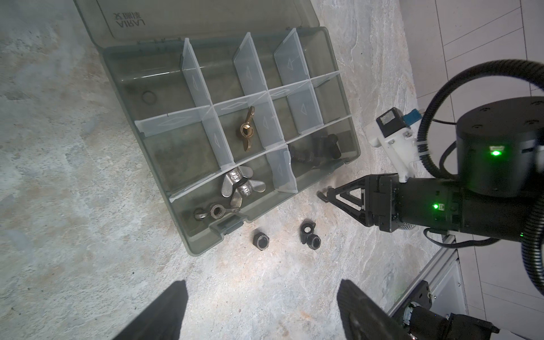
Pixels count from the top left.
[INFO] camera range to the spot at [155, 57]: 0.202 metres.
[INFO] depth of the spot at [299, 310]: 0.314 metres.
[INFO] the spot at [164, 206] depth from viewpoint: 0.226 metres.
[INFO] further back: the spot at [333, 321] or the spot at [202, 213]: The spot at [333, 321].
